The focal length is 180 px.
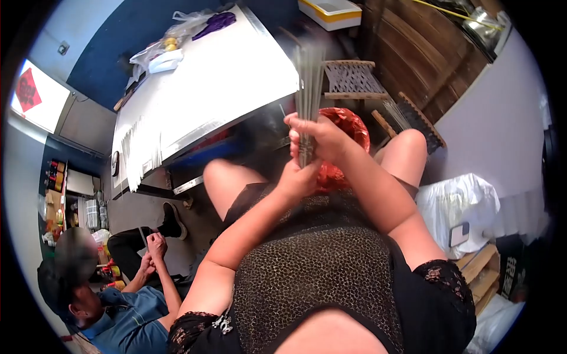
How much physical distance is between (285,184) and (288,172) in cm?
2.5

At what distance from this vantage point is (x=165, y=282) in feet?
1.46

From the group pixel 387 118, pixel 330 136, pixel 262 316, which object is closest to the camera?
pixel 262 316

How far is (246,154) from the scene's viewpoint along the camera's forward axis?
0.91 m

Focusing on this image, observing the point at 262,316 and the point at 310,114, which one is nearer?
the point at 262,316

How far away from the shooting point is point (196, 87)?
1.683ft

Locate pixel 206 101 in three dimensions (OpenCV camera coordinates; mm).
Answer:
(-227, -213, 494)

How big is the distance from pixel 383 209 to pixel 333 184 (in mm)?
312

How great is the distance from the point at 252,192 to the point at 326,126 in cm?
28.0

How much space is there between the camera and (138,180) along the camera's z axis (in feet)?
1.58

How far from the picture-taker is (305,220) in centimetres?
39.2

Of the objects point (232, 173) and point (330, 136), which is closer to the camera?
point (330, 136)

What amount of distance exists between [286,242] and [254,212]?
0.10 metres

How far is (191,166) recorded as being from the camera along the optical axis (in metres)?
0.96

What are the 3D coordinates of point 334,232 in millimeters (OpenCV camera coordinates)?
(83, 95, 260)

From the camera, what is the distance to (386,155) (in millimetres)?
454

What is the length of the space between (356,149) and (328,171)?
290 millimetres

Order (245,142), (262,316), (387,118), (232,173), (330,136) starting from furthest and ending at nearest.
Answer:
(245,142)
(387,118)
(232,173)
(330,136)
(262,316)

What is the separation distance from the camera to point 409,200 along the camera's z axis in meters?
0.29

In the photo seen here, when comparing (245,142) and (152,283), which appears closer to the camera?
(152,283)

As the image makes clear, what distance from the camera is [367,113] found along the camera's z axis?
818 millimetres

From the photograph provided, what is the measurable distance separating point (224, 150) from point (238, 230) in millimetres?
644

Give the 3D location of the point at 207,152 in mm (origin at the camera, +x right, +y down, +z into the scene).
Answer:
(-388, -99, 895)
